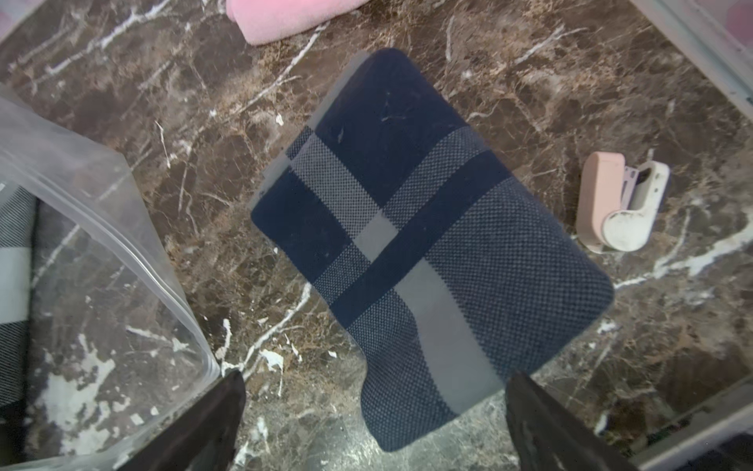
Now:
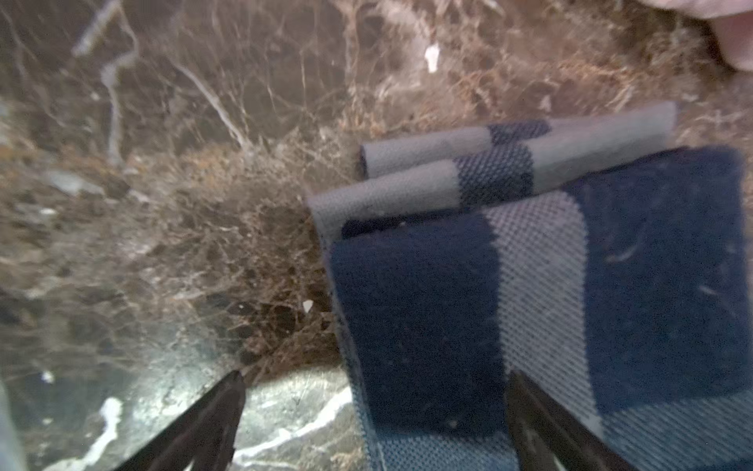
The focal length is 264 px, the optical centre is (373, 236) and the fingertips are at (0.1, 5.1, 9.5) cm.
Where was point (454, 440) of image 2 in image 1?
[334, 262]
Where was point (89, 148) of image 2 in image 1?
[191, 235]
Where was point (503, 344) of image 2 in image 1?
[328, 207]
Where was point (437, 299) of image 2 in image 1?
[288, 206]
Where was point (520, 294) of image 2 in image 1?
[316, 182]
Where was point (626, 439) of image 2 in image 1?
[394, 210]
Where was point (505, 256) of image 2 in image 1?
[297, 172]
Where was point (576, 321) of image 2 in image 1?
[347, 175]
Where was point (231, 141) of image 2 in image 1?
[225, 206]
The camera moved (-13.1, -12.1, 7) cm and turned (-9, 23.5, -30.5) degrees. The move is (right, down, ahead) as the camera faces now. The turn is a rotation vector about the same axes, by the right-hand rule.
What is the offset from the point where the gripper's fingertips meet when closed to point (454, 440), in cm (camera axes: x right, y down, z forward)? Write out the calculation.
Match in image 1: (334, 262)
Lens distortion: small
Without the rotation = (334, 262) rotated by (9, -23.5, 30.5) degrees = (216, 163)
Disparity in y = 163 - 440 = -277 px
Pixels from centre = 163 - 236 = -73 px
Depth = (focal length × move down - pixels from centre × move ahead) / disparity = (264 × (-12.1) - (-73) × 7) / (-277) = (-3194.4 - (-511)) / (-277) = -2683.4 / (-277) = 9.7 cm
Right of the camera ≈ 3.0 cm
Down from the camera ≈ 7.0 cm
Offset = (right, down, depth) - fingertips = (3.0, 7.0, 9.7) - (0.1, 5.1, 9.5) = (2.9, 1.9, 0.2) cm
Between the fingers? maybe
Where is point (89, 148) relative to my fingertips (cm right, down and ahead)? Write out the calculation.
Match in image 1: (191, 235)
Lens distortion: small
Without the rotation = (191, 235) rotated by (9, -23.5, 30.5) degrees = (-1, -7)
Disparity in y = -7 - 148 = -155 px
Pixels from centre = -7 - 236 = -243 px
Depth = (focal length × move down - pixels from centre × move ahead) / disparity = (264 × (-12.1) - (-243) × 7) / (-155) = (-3194.4 - (-1701)) / (-155) = -1493.4 / (-155) = 9.6 cm
Right of the camera ≈ -10.4 cm
Down from the camera ≈ -3.0 cm
Offset = (right, down, depth) - fingertips = (-10.4, -3.0, 9.6) - (0.1, 5.1, 9.5) = (-10.5, -8.1, 0.1) cm
Between the fingers? no
